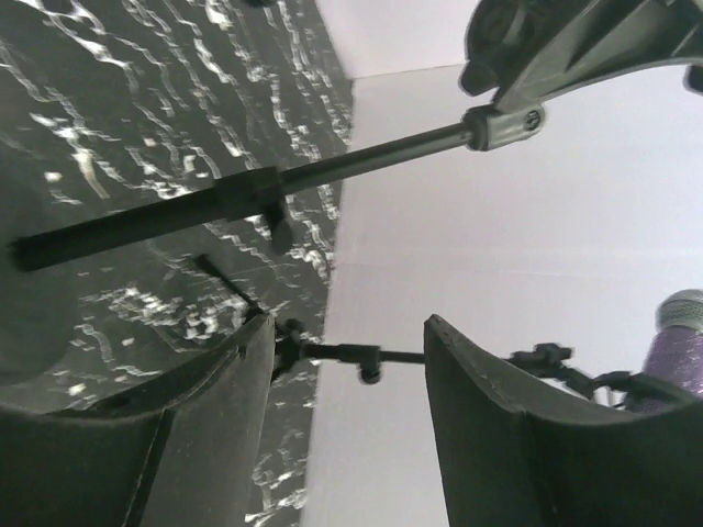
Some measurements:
Prompt: How far must I push the gripper forward so the fingertips line up with the purple microphone at [674, 359]?
Response: Around 2.9 inches.

Prompt: Do we move right or left to line up with the purple microphone at [674, 359]?
Response: Right.

